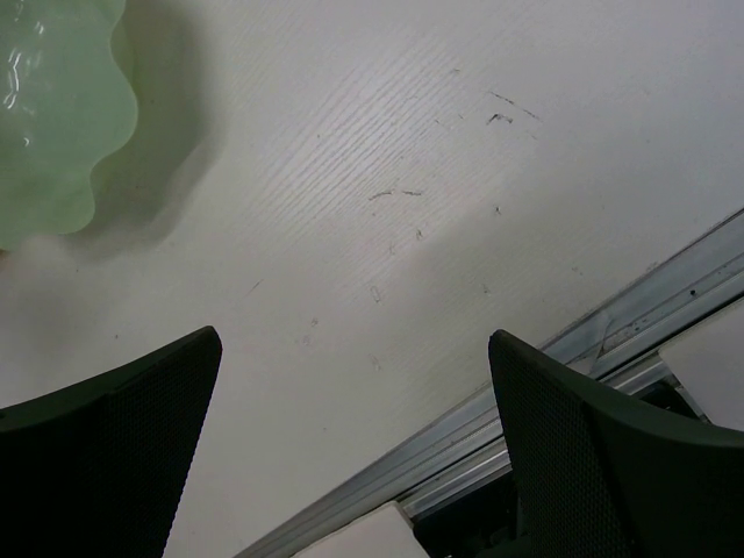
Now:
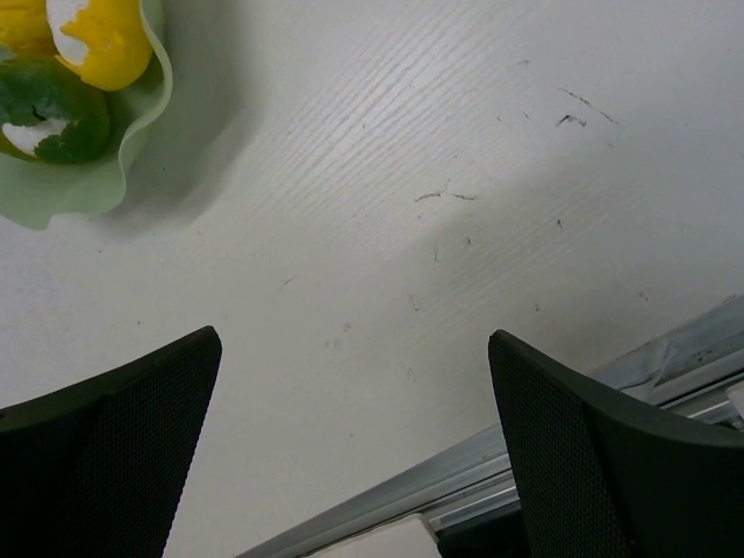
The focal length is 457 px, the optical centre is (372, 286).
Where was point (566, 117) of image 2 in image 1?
[495, 116]
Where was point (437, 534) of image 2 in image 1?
[412, 519]
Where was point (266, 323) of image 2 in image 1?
[239, 327]
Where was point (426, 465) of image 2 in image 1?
[397, 453]
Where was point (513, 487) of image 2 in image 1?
[481, 467]
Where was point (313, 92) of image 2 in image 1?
[271, 108]
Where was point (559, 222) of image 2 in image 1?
[498, 210]
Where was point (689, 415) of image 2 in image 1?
[630, 380]
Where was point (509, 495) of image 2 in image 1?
[477, 473]
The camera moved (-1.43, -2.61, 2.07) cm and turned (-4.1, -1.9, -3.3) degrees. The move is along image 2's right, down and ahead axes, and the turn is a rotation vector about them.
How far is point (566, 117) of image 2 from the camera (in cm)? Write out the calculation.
In image 1: (495, 116)
Lens distortion: small
Corrected for the turn = (495, 116) rotated by (4.1, 1.9, 3.3) degrees = (526, 84)
Disparity in x = 526 - 566 = -40 px
Pixels from centre = 526 - 372 = 154 px
Depth = (focal length · move right - pixels from centre · move ahead) / disparity = (457 · (-1.43) - 154 · 2.07) / (-40) = (-653.51 - 318.78) / (-40) = -972.29 / (-40) = 24.3 cm
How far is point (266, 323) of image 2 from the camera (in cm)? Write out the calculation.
In image 1: (239, 327)
Lens distortion: small
Corrected for the turn = (239, 327) rotated by (4.1, 1.9, 3.3) degrees = (255, 287)
Disparity in y = 287 - 323 = -36 px
Pixels from centre = 287 - 286 = 1 px
Depth = (focal length · move down - pixels from centre · move ahead) / disparity = (457 · (-2.61) - 1 · 2.07) / (-36) = (-1192.77 - 2.07) / (-36) = -1194.84 / (-36) = 33.2 cm
